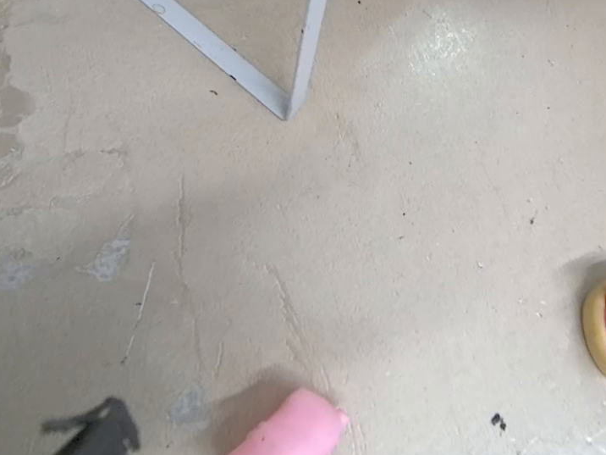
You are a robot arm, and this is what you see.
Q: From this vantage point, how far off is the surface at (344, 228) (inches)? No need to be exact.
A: Approximately 11 in
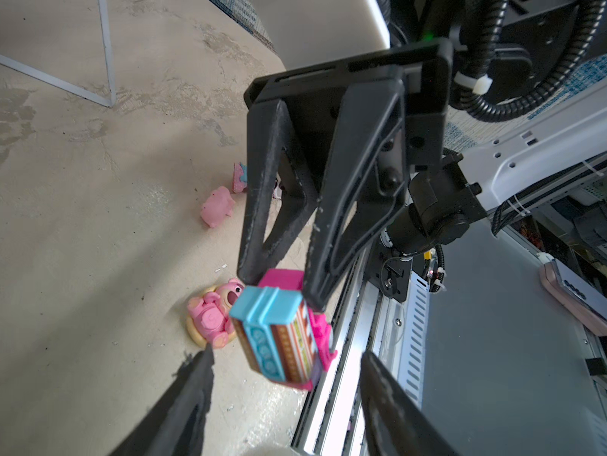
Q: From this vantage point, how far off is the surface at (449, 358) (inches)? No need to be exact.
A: Approximately 15 in
